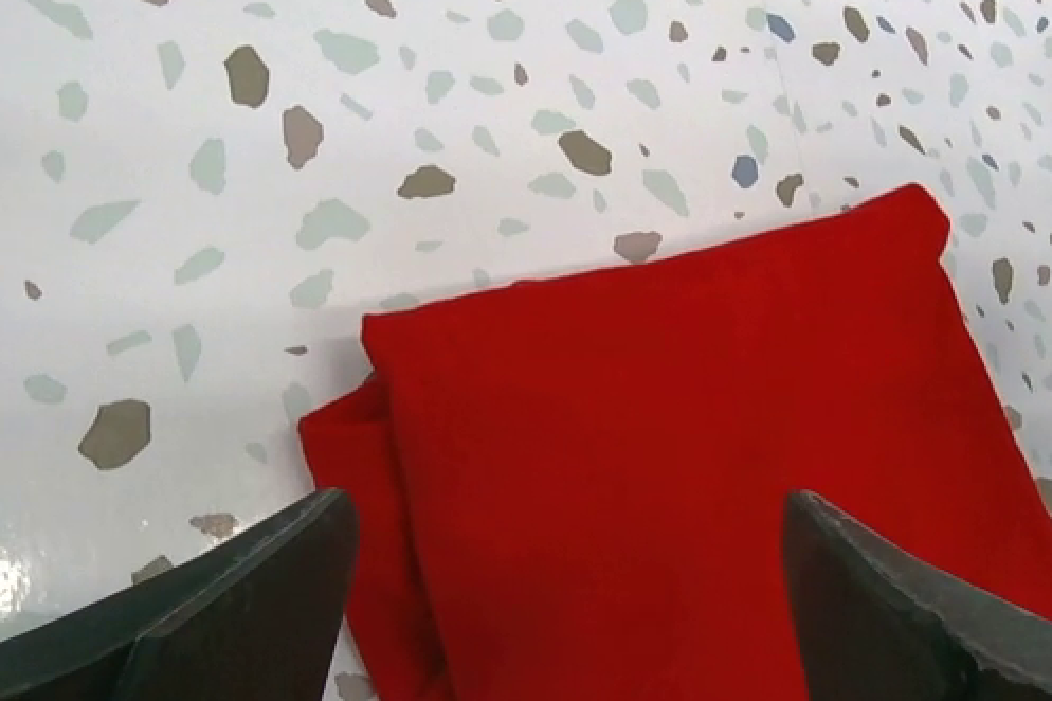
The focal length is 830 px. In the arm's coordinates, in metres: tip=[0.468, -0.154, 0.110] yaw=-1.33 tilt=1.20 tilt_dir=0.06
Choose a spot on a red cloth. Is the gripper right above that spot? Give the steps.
Red cloth: pixel (570, 452)
Spot straight below the gripper: (441, 554)
Offset right in the picture ≈ 0.036 m
Offset up in the picture ≈ 0.031 m
Picture right, in the arm's axes = (cos(yaw), sin(yaw)) = (cos(-1.33), sin(-1.33)) = (0.238, -0.971)
Picture up, in the arm's axes = (-sin(yaw), cos(yaw)) = (0.971, 0.238)
Move = offset right × picture right + offset up × picture up = 0.036 × (0.238, -0.971) + 0.031 × (0.971, 0.238) = (0.039, -0.028) m
Target = tip + move = (0.468, -0.154) + (0.039, -0.028) = (0.507, -0.182) m
Distance to move = √(0.039² + (-0.028)²) = 0.048 m
Lined up (within 0.02 m)? 0.048 ≥ 0.02, so no
